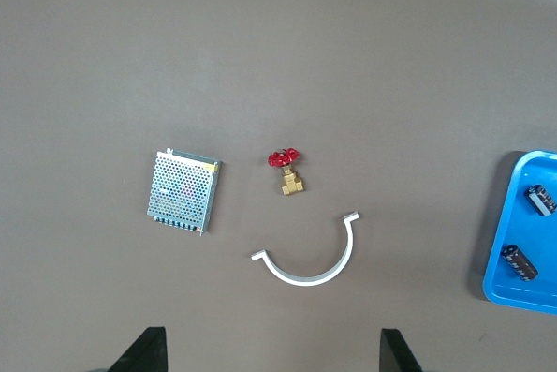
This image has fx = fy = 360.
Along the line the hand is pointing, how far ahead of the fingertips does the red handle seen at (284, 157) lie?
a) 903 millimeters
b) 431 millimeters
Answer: b
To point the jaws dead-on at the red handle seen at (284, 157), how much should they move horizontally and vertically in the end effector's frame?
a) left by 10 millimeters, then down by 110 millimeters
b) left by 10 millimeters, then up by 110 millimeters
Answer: b
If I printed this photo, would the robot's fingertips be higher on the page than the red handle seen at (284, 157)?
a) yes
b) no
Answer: b
